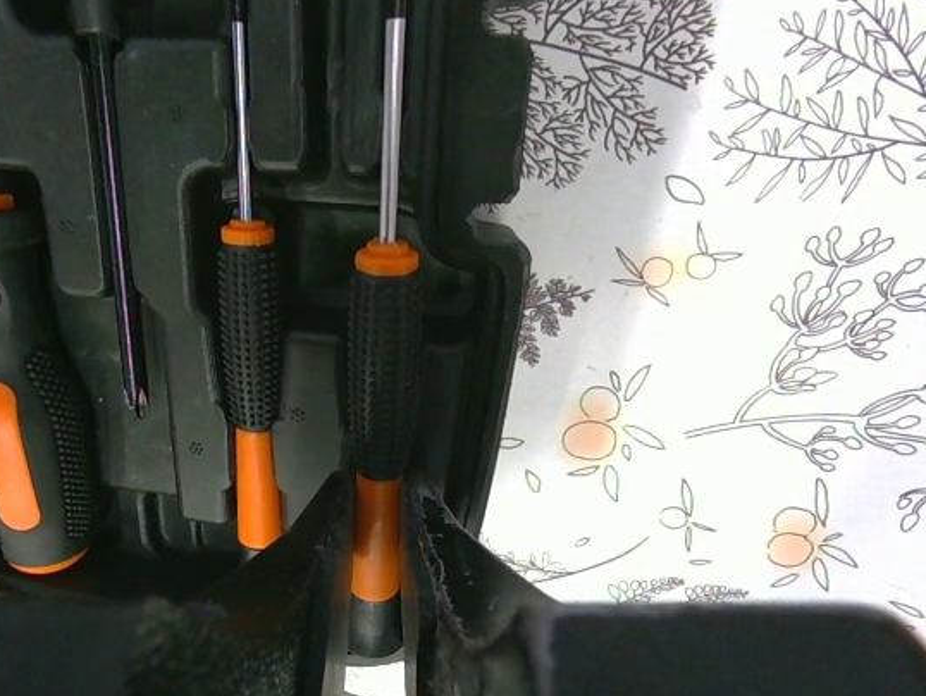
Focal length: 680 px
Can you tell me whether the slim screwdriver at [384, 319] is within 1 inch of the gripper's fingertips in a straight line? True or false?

False.

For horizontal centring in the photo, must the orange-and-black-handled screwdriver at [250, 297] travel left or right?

Right.

